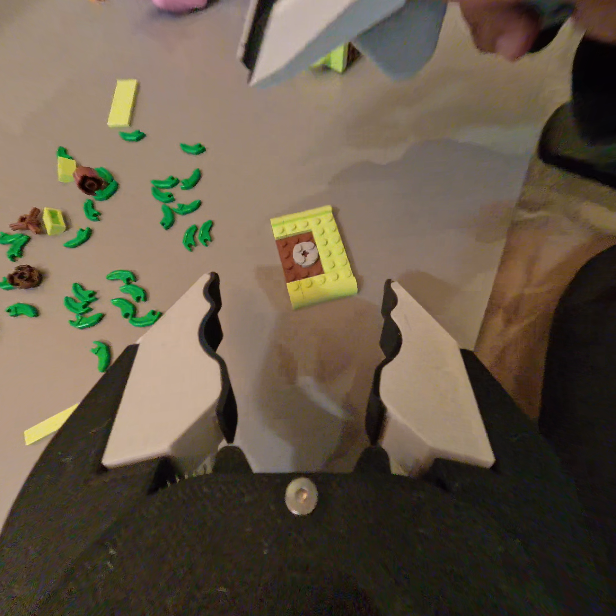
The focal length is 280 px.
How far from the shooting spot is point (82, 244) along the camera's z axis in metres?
0.188

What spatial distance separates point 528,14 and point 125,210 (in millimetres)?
244

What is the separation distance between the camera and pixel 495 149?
7.83 inches

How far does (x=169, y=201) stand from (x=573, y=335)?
0.257 meters

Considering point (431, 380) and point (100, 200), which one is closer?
point (431, 380)

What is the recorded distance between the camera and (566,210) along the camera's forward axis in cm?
18.9

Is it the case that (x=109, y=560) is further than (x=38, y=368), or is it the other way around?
(x=38, y=368)

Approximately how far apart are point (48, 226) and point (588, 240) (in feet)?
1.169

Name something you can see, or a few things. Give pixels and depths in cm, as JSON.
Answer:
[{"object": "small lime plate", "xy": [333, 246], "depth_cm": 17.4}, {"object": "grey table", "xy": [388, 146], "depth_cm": 20.4}]

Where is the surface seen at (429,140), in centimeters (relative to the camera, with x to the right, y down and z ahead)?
(9.0, -12.3, 20.4)

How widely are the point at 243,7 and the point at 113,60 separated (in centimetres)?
12.7

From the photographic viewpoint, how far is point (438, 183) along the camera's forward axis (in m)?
0.193

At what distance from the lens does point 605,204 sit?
194 millimetres

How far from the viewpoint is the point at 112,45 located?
247 mm

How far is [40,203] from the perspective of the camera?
199mm

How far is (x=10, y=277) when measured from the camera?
17.4 centimetres

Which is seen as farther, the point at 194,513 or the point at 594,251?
the point at 594,251

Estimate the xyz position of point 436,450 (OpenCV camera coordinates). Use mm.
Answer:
(29, 31, 62)
